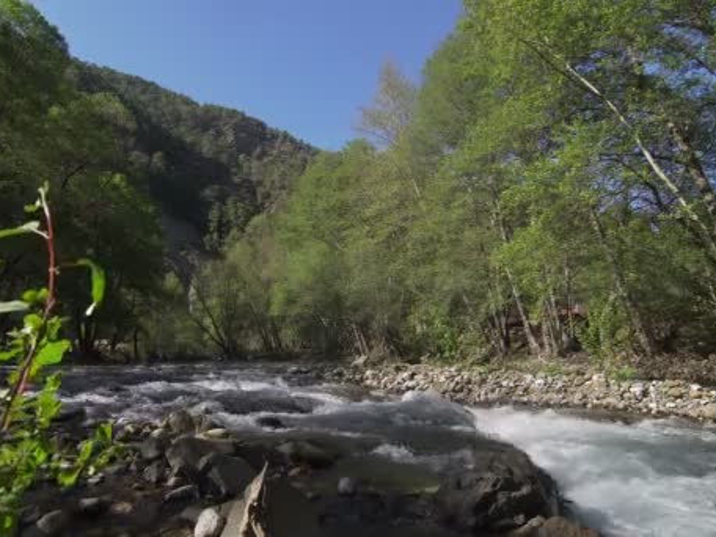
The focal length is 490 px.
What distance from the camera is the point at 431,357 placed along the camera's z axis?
20.5m

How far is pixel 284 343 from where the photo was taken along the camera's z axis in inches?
1774

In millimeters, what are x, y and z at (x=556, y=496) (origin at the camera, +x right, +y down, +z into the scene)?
(2132, 2478, 5518)

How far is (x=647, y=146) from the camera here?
989cm

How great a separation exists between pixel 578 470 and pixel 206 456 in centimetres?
475

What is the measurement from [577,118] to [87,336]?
84.6 feet

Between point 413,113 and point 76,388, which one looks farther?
point 413,113

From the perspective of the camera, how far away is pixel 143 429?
25.3 feet

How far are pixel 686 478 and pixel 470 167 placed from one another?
31.9 ft

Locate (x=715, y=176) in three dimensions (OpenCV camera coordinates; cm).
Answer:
(734, -190, 1085)

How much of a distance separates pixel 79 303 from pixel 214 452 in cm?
1402

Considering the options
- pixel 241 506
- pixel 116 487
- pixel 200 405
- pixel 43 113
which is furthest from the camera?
pixel 43 113

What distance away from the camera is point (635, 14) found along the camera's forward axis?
8577 mm

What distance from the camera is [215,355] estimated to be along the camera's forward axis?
127 ft

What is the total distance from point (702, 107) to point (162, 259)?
26498 mm

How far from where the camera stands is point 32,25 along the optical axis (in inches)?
458

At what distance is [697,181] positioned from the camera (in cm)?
927

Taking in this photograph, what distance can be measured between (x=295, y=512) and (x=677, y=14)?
9.87m

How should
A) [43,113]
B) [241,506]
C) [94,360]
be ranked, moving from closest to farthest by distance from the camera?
[241,506] → [43,113] → [94,360]

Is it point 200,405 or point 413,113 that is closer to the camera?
point 200,405

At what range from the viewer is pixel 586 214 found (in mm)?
12229

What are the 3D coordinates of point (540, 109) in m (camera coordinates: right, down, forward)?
(3.84, -3.39, 10.78)

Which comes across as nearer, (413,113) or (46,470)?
(46,470)
